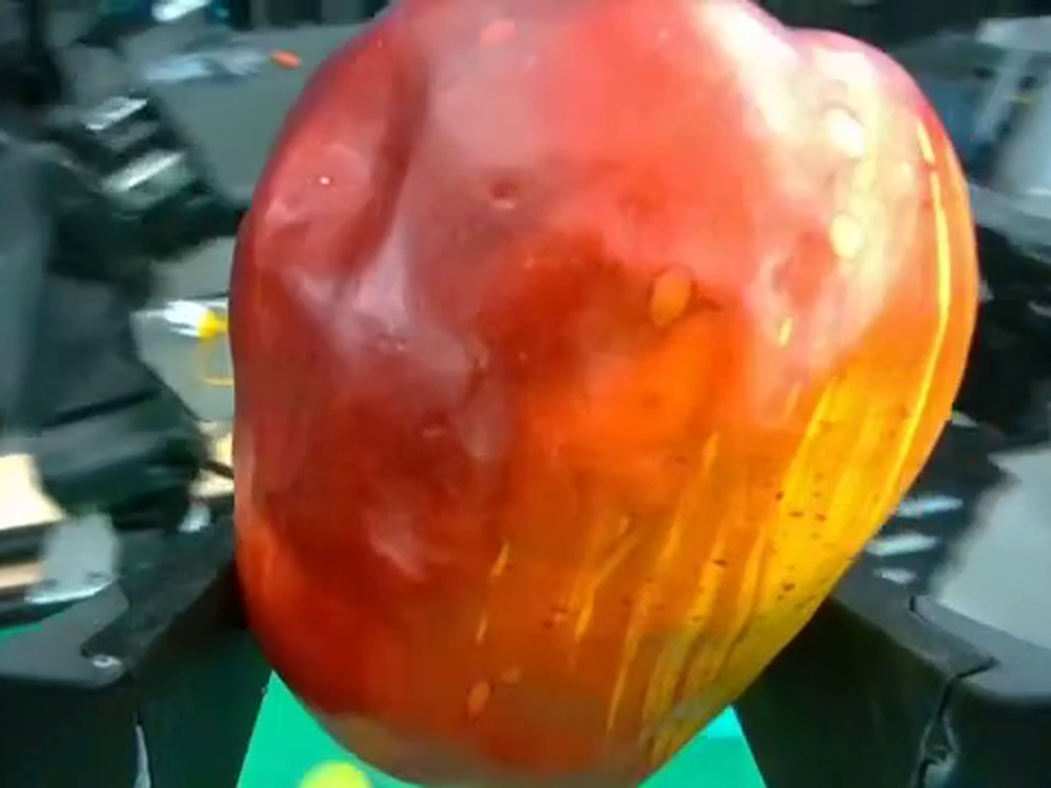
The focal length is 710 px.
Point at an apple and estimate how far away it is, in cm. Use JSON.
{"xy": [605, 384], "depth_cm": 6.0}
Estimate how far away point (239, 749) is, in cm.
8.3
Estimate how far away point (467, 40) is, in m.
0.063
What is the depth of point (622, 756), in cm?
7.5
